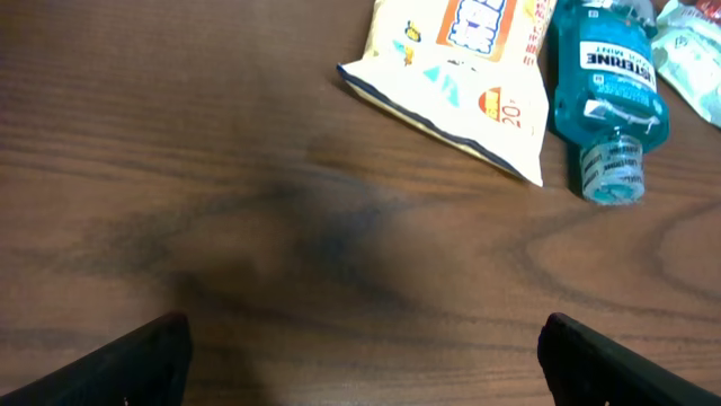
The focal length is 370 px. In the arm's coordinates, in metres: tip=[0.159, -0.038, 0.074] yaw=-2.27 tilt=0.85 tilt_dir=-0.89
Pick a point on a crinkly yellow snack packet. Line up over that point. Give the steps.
Crinkly yellow snack packet: at (446, 72)
Spot straight below the gripper: (321, 339)
Gap right in the picture ≈ 0.060 m
Gap up in the picture ≈ 0.143 m
Picture right, in the arm's axes = (cos(yaw), sin(yaw)) = (cos(-2.27), sin(-2.27)) = (-0.644, -0.765)
Picture up, in the arm's axes = (-sin(yaw), cos(yaw)) = (0.765, -0.644)
Move = gap right × picture right + gap up × picture up = 0.060 × (-0.644, -0.765) + 0.143 × (0.765, -0.644) = (0.071, -0.138) m
Target = tip + move = (0.159, -0.038) + (0.071, -0.138) = (0.230, -0.176) m
Length of the move = √(0.071² + (-0.138)²) = 0.155 m
Lined up before moving (within 0.02 m)? 0.155 ≥ 0.02, so no
